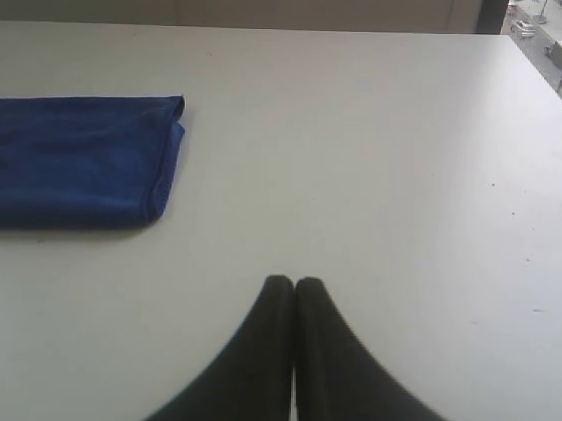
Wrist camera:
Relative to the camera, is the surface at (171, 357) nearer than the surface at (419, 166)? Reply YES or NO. YES
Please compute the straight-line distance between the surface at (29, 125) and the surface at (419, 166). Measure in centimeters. 35.2
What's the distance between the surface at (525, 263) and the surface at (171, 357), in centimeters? 23.7
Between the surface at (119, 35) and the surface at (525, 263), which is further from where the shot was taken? surface at (119, 35)
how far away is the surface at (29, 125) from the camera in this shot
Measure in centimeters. 45.5
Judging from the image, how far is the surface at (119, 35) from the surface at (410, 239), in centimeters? 51.0
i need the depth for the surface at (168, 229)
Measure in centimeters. 36.3
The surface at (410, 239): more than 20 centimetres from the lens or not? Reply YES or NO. YES
